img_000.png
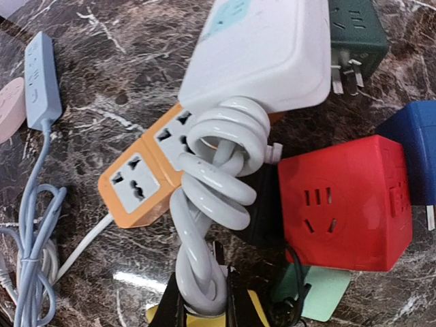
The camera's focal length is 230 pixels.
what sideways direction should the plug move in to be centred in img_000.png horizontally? right
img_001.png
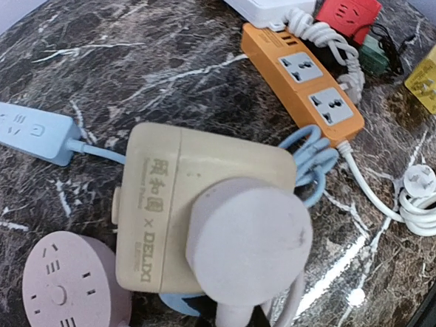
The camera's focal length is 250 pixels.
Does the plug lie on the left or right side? left
